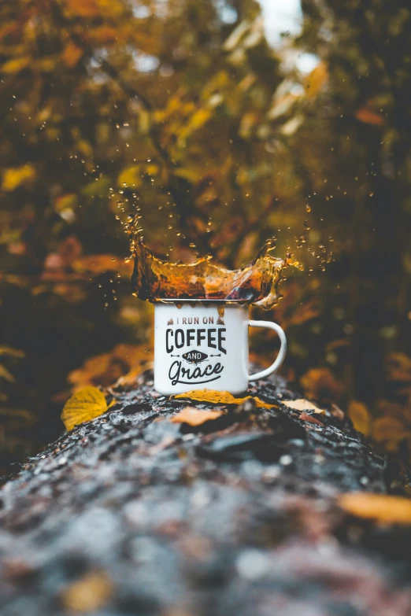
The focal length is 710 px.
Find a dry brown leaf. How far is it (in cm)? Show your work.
Position in the image: (222, 398)
Endpoints: (175, 396), (277, 407)
Span in pixels = √((277 - 175)² + (407 - 396)²) = 103 px
True span ≈ 8.7 cm
Distance from the camera = focal length × true span / span in pixels = 710 × 8.7 / 103 = 60.0 cm
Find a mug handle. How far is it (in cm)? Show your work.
Position in the image: (279, 352)
Endpoints: (268, 375), (272, 322)
Span in pixels = √((272 - 268)² + (375 - 322)²) = 53 px
True span ≈ 4.8 cm
Distance from the camera = focal length × true span / span in pixels = 710 × 4.8 / 53 = 64.3 cm
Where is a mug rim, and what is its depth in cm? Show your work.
Position in the image: (199, 300)
Endpoints: (151, 300), (249, 302)
Span in pixels = √((249 - 151)² + (302 - 300)²) = 98 px
True span ≈ 8.4 cm
Distance from the camera = focal length × true span / span in pixels = 710 × 8.4 / 98 = 60.9 cm
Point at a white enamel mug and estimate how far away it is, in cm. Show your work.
Position in the image: (205, 345)
Endpoints: (154, 344), (285, 350)
Span in pixels = √((285 - 154)² + (350 - 344)²) = 131 px
True span ≈ 11.3 cm
Distance from the camera = focal length × true span / span in pixels = 710 × 11.3 / 131 = 61.2 cm
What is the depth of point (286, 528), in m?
0.41
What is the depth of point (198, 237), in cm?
93.6
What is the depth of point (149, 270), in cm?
68.3
